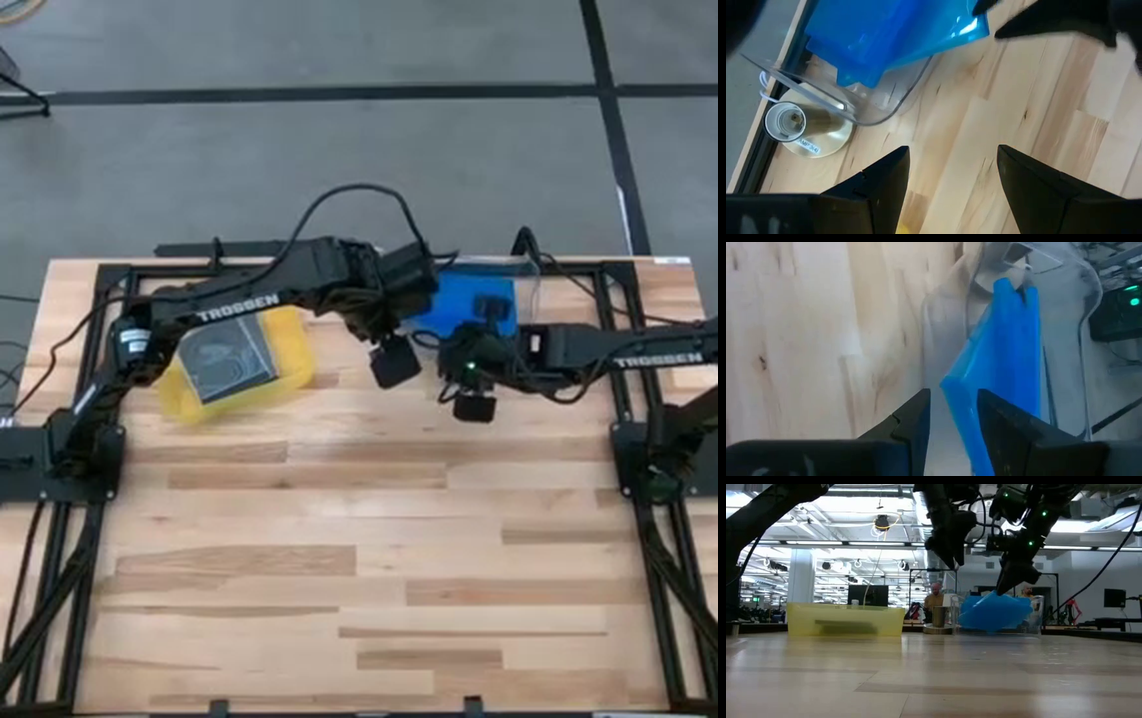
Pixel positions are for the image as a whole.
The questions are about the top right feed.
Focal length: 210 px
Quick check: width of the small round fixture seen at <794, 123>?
About 9.1cm, judging by the image.
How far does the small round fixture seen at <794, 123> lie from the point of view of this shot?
21.4cm, roughly.
